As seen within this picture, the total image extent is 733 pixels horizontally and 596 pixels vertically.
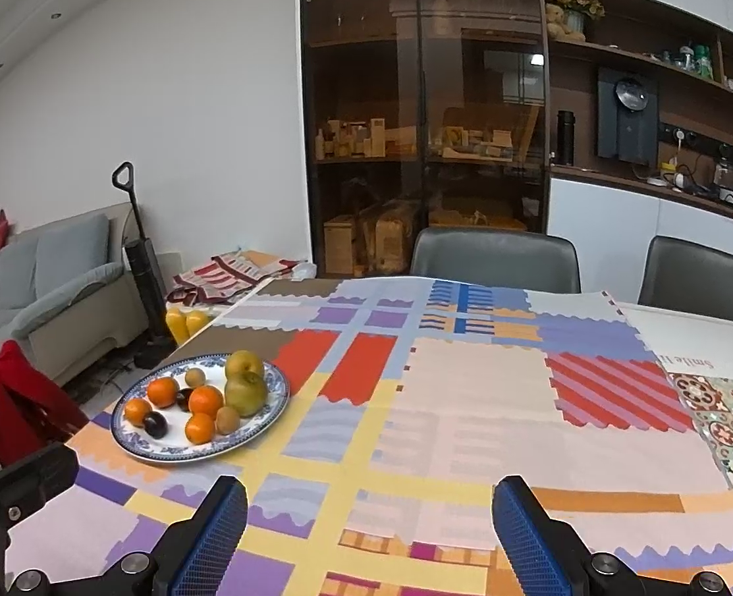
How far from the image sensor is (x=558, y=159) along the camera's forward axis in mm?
1332

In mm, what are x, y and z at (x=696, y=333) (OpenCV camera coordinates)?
(636, 35, 594)

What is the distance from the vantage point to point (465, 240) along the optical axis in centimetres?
84.9

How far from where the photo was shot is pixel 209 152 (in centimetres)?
180.3

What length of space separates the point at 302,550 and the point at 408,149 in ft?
4.418

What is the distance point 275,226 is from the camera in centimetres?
186.6

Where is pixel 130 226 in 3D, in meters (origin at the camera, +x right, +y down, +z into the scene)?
(-1.251, -0.432, 1.903)

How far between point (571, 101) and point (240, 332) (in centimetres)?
153.6

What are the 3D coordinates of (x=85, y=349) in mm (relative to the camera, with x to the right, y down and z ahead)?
(-1432, 196, 1707)

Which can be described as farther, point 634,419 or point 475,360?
point 475,360

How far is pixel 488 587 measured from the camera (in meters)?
0.216

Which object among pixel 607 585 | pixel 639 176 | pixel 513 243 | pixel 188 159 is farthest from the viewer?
pixel 188 159

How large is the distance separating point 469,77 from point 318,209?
753mm

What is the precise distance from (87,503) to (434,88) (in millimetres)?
1435

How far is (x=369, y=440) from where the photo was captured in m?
0.374

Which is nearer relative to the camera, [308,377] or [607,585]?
[607,585]

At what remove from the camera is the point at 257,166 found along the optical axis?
177.9cm

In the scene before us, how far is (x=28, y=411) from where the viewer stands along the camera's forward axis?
0.463 meters

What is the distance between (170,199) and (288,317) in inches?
65.10

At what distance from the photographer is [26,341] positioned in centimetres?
132.9

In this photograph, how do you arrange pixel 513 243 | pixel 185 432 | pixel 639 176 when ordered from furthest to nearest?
pixel 639 176
pixel 513 243
pixel 185 432

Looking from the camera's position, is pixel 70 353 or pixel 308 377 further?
pixel 70 353

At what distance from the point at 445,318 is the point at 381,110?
1042mm
